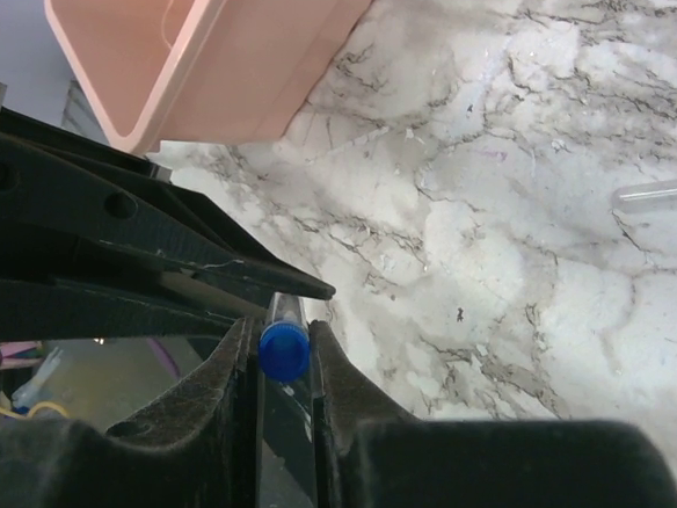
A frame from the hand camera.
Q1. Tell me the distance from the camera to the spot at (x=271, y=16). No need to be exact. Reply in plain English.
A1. From where the picture was taken, the spot at (x=271, y=16) is about 0.32m away.

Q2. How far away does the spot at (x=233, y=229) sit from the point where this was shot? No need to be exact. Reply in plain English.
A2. The range from the camera to the spot at (x=233, y=229) is 0.21m.

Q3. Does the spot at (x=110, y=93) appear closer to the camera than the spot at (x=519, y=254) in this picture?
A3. No.

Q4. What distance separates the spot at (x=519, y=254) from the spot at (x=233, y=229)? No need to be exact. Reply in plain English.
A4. The spot at (x=519, y=254) and the spot at (x=233, y=229) sit about 0.19m from each other.

